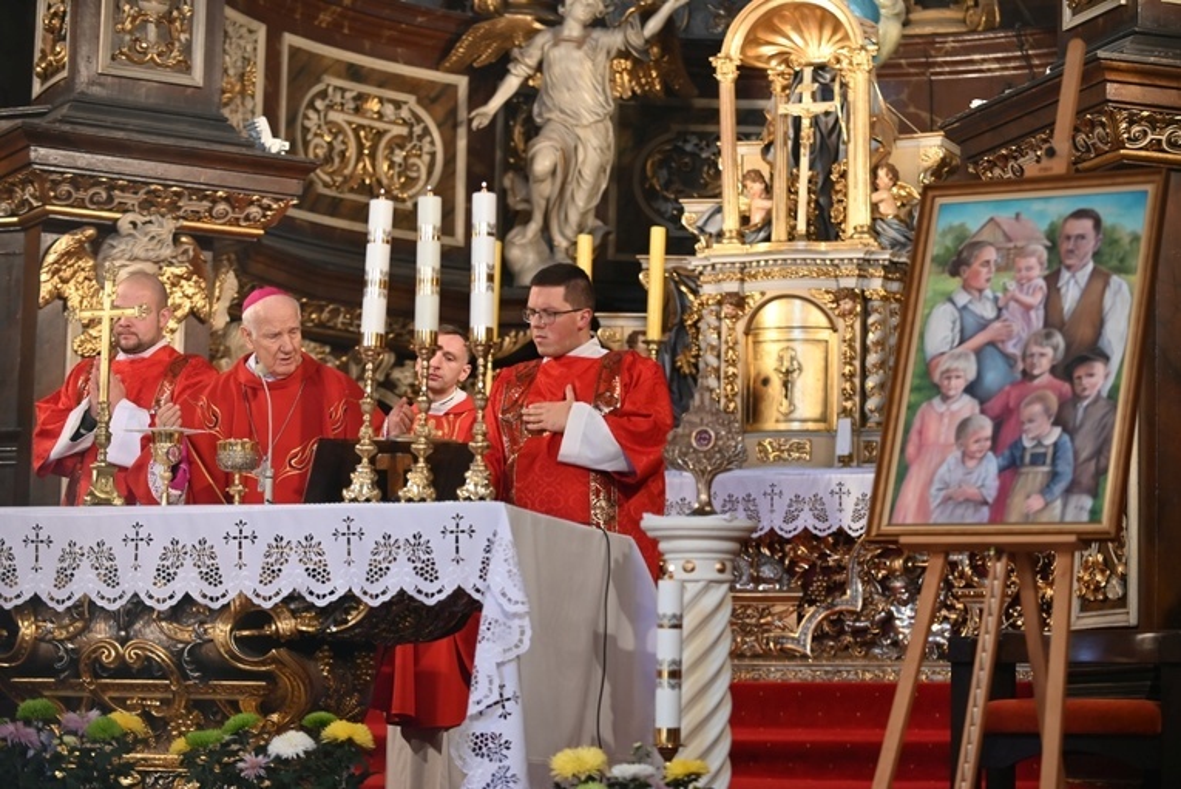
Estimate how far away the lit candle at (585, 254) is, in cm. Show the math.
Endpoints: (588, 233), (588, 276)
Physical size ≈ 20.5 cm
Apparent size = 276 - 233 = 43 px
Focal length ≈ 2260 px
Depth = focal length * physical size / apparent size = 2260 * 20.5 / 43 = 1077.4 cm
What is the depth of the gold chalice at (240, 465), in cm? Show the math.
Endpoints: (238, 438), (238, 504)
Physical size ≈ 18.4 cm
Apparent size = 504 - 438 = 66 px
Depth = focal length * physical size / apparent size = 2260 * 18.4 / 66 = 630.1 cm
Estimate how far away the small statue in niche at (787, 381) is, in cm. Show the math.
Endpoints: (792, 346), (779, 414)
Physical size ≈ 32.3 cm
Apparent size = sqrt((792 - 779)^2 + (414 - 346)^2) = 69 px
Depth = focal length * physical size / apparent size = 2260 * 32.3 / 69 = 1057.9 cm
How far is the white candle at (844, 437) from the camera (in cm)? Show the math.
Endpoints: (843, 417), (843, 456)
Physical size ≈ 18.1 cm
Apparent size = 456 - 417 = 39 px
Depth = focal length * physical size / apparent size = 2260 * 18.1 / 39 = 1048.9 cm
